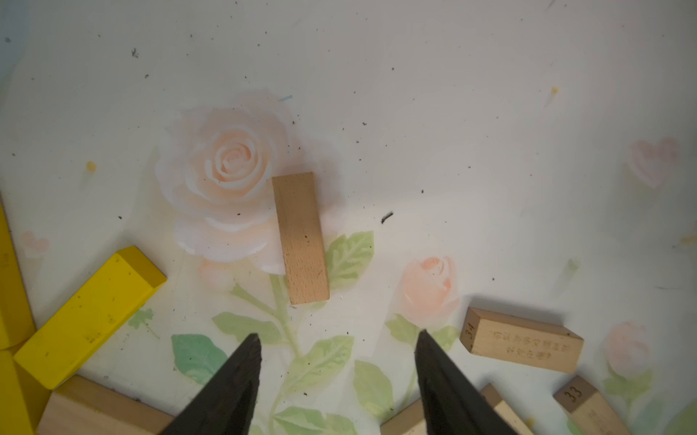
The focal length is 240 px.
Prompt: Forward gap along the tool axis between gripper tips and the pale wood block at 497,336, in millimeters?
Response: That'd be 46 mm.

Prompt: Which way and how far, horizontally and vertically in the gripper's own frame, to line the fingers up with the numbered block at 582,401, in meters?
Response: The in-plane displacement from the gripper axis to the numbered block at 582,401 amounts to 0.169 m to the right and 0.101 m down.

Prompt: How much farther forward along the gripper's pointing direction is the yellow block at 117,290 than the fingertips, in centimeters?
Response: Estimated 4.8 cm.

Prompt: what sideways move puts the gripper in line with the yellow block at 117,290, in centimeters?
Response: About 13.3 cm to the left, I think.

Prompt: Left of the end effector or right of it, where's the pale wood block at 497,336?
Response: That's right.

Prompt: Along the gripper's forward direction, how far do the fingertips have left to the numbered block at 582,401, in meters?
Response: Close to 0.034 m.

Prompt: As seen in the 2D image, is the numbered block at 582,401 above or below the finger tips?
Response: The numbered block at 582,401 appears below the finger tips in the 2D image.

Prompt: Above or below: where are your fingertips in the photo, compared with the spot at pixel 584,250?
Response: The fingertips appear below the spot at pixel 584,250 in the photo.

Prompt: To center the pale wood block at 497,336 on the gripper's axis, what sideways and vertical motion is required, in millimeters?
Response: The gripper should go 103 mm to the right and 54 mm down.

